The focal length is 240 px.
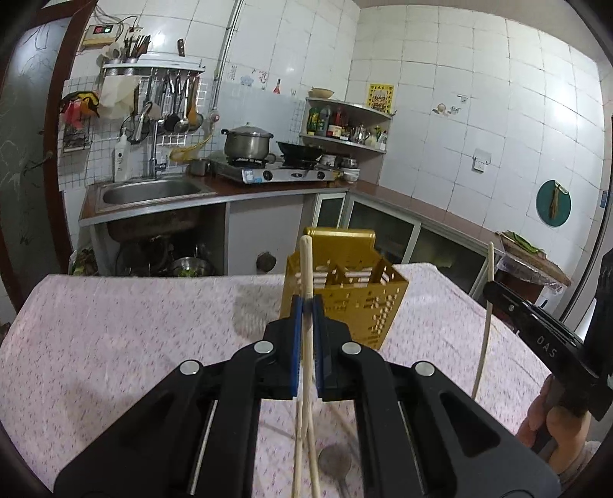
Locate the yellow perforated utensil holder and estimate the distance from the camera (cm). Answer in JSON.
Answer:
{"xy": [356, 291], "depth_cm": 26.9}

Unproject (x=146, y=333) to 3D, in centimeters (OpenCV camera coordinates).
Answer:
(-23.4, 13.1, 27.0)

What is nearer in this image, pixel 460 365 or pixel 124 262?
pixel 460 365

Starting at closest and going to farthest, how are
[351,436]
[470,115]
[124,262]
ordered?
[351,436] → [124,262] → [470,115]

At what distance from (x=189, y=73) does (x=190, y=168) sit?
1.895 feet

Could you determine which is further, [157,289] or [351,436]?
[157,289]

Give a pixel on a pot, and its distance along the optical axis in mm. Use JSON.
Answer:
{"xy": [249, 144], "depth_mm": 1103}

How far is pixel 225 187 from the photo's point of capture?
104.2cm

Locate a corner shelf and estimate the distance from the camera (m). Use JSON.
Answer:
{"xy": [345, 123], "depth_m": 1.819}

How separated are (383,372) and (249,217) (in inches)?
43.92

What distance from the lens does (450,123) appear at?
143.1cm

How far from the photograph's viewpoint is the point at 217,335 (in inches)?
12.22

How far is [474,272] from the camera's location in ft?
3.749

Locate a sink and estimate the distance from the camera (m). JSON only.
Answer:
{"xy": [153, 192], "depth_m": 0.893}

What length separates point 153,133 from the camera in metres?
0.907

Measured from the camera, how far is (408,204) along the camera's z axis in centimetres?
147.5

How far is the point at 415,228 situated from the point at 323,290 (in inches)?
48.45

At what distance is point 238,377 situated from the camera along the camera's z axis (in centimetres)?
6.0

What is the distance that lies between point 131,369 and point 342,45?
2.560 m

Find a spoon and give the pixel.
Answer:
[335, 462]

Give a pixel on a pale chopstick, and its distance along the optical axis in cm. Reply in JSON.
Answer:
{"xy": [305, 268], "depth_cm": 13.0}

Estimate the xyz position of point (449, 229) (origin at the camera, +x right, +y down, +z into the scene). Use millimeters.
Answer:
(814, -85, 1168)

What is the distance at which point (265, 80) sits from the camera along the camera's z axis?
135.2 centimetres
